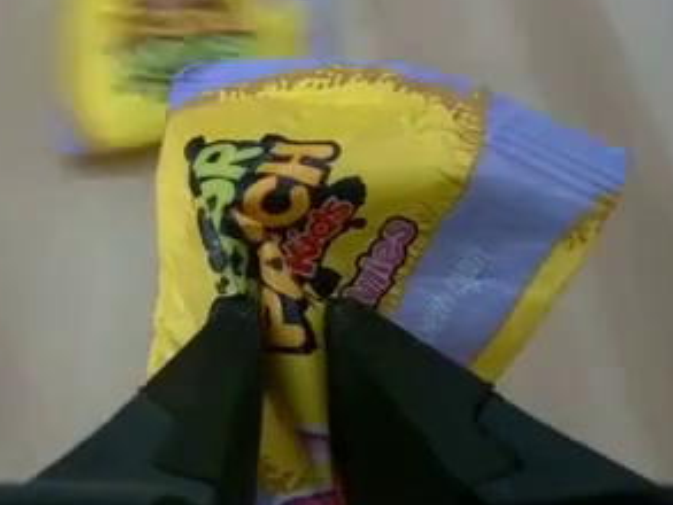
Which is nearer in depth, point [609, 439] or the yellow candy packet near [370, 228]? The closer one is the yellow candy packet near [370, 228].
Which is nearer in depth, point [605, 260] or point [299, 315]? The closer one is point [299, 315].
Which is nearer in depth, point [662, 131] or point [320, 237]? The closer one is point [320, 237].
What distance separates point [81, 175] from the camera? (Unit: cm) Around 19.5 cm.
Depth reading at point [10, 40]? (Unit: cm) About 20.5 cm.
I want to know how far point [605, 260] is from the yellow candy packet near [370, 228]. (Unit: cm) Somewhere around 12.2 cm.
